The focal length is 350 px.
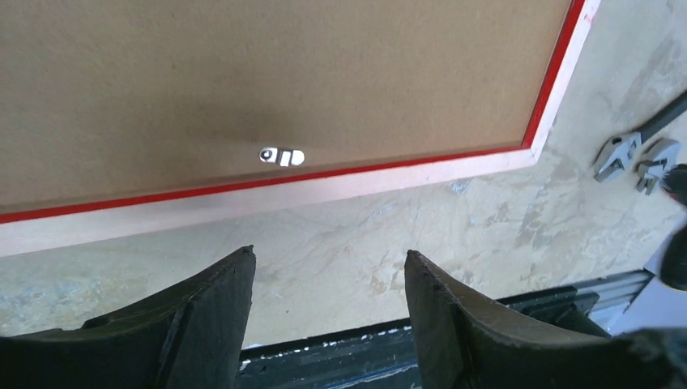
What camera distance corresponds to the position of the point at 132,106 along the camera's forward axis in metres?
0.14

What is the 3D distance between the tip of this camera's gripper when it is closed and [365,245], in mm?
110

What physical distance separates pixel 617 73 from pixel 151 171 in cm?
35.6

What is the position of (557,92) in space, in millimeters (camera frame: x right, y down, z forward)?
(143, -72, 237)

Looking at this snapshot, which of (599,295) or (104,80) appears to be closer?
(104,80)

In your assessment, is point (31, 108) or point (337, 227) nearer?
point (31, 108)

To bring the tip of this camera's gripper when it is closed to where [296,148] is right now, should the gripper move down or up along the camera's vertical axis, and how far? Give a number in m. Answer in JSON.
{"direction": "up", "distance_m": 0.049}

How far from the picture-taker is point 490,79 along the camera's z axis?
0.705 feet

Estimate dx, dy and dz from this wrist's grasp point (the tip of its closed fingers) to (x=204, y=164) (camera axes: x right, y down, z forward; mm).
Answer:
(-59, -40, 14)

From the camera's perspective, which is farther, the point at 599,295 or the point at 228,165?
the point at 599,295

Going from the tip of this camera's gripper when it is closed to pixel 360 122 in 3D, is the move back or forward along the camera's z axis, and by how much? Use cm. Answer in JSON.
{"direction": "forward", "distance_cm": 4.0}

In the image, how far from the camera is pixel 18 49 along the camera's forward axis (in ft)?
0.38

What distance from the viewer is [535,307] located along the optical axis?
461 millimetres

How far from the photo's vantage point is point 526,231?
1.161 feet

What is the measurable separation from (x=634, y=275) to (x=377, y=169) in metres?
0.66

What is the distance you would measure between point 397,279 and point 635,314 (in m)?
0.67

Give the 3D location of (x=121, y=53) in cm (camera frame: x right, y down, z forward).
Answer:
(-8.4, -5.3, 12.8)

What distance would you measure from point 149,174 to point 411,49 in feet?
0.46

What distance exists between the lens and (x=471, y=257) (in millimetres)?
330

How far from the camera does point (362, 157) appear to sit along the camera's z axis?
20.1cm

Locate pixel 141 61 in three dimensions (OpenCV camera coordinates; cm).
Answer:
(-8.0, -5.2, 13.2)

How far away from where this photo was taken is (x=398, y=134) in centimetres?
20.4

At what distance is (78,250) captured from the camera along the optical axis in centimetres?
16.6

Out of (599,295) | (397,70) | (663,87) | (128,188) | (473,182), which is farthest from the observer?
(599,295)

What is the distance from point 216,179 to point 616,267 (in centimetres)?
62.9

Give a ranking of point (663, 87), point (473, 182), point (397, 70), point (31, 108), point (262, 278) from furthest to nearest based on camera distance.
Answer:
point (663, 87) → point (473, 182) → point (262, 278) → point (397, 70) → point (31, 108)

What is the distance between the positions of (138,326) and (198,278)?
0.04 m
